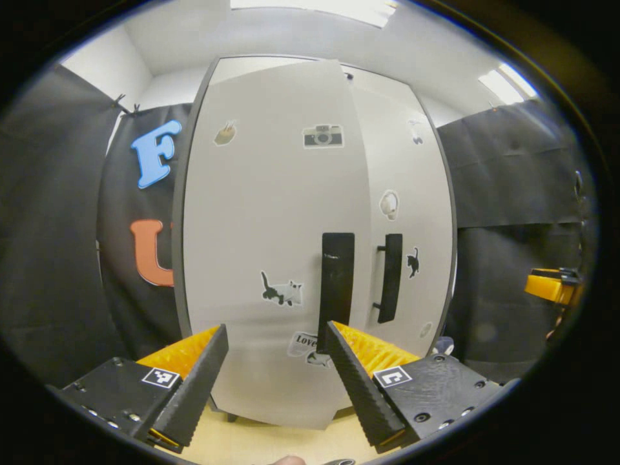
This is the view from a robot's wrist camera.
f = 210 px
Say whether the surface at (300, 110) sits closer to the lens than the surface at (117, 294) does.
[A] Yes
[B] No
[A] Yes

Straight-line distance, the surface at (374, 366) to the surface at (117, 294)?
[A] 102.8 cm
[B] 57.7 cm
[A] 102.8 cm

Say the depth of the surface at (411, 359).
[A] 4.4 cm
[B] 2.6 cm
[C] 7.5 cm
[C] 7.5 cm

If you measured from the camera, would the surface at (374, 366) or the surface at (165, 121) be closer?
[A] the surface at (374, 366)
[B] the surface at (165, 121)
[A] the surface at (374, 366)

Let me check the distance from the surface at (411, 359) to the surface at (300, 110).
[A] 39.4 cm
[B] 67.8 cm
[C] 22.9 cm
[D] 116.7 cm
[A] 39.4 cm

